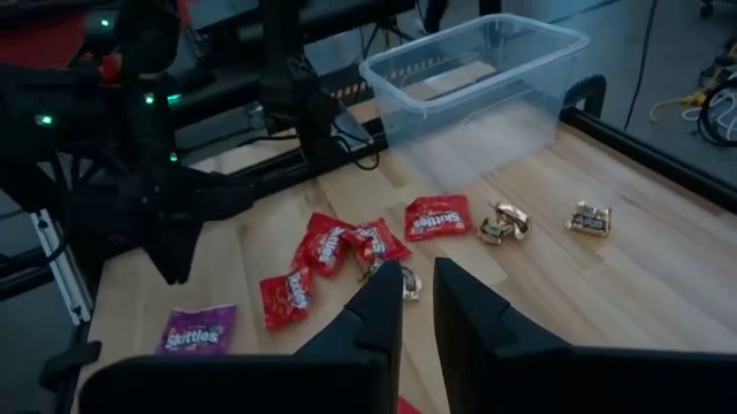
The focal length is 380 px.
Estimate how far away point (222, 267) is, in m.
0.49
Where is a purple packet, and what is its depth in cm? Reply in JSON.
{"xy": [198, 331], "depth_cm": 40.8}
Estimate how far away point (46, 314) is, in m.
0.48
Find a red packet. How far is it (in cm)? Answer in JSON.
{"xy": [435, 214], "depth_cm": 47.6}
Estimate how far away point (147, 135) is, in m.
0.35
